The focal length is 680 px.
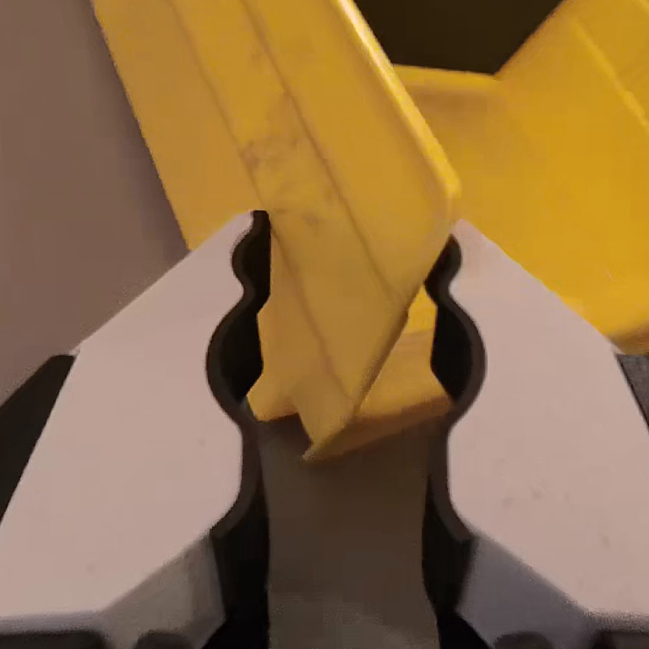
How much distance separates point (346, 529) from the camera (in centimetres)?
18.9

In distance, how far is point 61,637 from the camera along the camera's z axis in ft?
0.21

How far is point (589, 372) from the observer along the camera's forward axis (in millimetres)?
90

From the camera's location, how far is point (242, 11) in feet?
0.47

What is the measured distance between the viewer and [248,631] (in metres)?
0.17

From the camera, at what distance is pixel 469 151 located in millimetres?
285

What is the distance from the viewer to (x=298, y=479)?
18.9 centimetres
